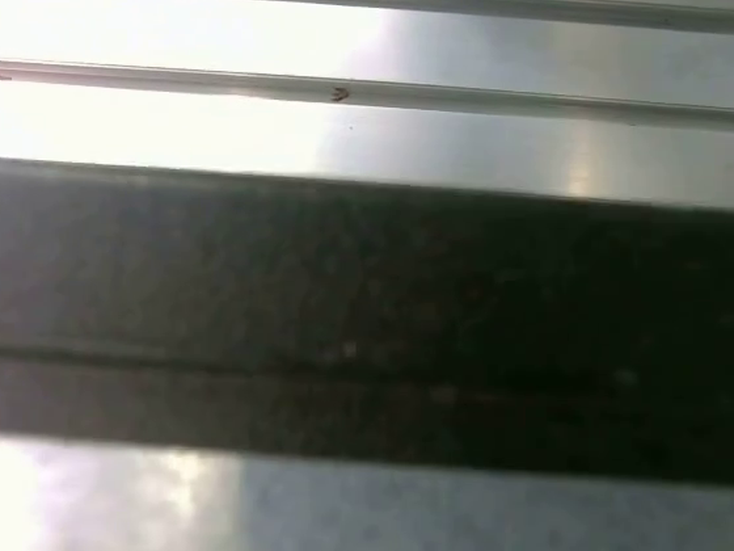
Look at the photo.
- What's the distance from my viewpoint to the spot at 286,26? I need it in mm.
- 202 mm
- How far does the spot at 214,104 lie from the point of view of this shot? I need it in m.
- 0.201 m
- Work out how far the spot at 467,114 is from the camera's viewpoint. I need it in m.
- 0.198 m
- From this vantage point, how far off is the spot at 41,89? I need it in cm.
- 20.1 cm
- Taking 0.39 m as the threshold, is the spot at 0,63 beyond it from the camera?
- Nope
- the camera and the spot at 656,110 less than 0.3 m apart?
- Yep
